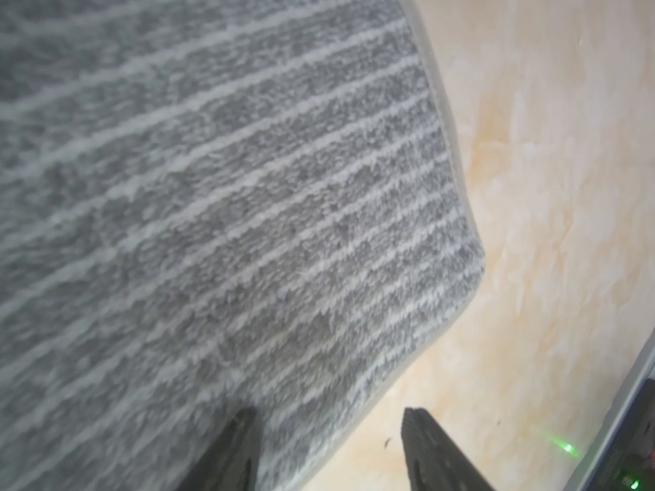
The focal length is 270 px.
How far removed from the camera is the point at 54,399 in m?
0.066

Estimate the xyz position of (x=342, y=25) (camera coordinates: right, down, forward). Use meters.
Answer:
(0.005, -0.070, 0.095)

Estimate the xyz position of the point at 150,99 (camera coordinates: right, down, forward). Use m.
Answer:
(-0.047, -0.036, 0.071)

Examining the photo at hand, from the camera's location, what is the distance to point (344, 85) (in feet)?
0.318

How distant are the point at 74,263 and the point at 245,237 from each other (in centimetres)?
4.2

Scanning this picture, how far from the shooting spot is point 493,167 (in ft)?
0.455

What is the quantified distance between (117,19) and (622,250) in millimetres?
314

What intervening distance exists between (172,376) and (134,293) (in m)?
0.025

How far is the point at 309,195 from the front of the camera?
3.68 inches

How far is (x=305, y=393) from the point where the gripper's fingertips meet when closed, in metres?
0.007

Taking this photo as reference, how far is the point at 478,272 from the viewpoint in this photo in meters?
0.139

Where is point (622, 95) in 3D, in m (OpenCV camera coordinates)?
(0.196, -0.094, 0.191)

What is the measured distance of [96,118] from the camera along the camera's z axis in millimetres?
67

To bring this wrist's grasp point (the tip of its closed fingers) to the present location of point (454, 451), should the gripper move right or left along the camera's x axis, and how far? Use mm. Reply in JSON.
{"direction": "right", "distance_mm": 35}

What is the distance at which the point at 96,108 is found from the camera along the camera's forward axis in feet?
0.218

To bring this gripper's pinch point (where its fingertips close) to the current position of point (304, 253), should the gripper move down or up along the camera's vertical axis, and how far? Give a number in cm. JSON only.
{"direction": "up", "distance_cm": 5.0}

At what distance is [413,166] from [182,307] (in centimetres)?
9.7

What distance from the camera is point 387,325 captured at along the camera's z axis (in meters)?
0.114

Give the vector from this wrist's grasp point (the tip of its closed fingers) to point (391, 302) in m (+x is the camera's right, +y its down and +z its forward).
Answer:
(0.029, -0.030, 0.020)

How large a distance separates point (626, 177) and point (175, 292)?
29.4 cm

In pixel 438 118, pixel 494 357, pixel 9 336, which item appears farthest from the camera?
pixel 494 357

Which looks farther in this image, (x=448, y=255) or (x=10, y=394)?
(x=448, y=255)

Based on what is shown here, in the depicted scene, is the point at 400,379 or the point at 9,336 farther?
the point at 400,379

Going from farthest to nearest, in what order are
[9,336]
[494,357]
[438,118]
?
[494,357] > [438,118] > [9,336]

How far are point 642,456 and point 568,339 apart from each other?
13.2cm

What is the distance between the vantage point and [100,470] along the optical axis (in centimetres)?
7.1

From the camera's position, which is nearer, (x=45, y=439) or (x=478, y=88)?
(x=45, y=439)
